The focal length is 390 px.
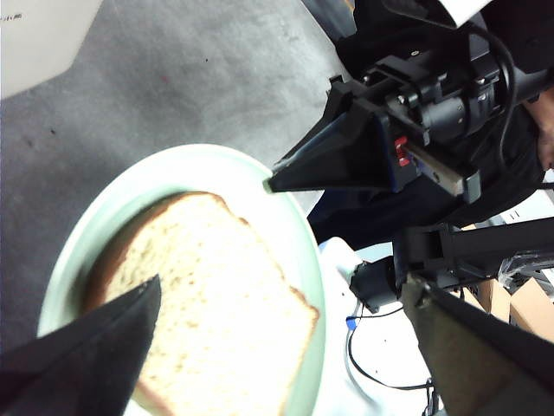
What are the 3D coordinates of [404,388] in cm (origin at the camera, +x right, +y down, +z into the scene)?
(15.7, 23.3, 51.1)

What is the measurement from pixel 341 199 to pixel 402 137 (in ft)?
2.07

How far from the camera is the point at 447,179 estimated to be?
21.0cm

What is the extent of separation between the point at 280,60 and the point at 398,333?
1.548 feet

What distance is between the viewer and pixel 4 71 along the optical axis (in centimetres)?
29.0

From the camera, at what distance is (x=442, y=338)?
0.11 meters

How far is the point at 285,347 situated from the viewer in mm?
234

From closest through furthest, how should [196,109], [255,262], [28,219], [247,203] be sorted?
[255,262], [247,203], [28,219], [196,109]

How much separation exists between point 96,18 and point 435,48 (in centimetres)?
38.1

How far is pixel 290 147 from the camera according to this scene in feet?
1.92

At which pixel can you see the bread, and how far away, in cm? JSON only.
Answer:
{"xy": [217, 303], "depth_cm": 21.2}

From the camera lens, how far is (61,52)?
33.1cm

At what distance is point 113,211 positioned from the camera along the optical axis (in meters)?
0.19

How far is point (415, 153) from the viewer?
23.0 cm

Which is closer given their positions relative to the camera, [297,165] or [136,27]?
[297,165]

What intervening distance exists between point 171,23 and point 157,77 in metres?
0.10

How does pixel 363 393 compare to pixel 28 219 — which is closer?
pixel 28 219

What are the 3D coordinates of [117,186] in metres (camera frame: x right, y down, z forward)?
(-0.077, -0.010, 0.184)
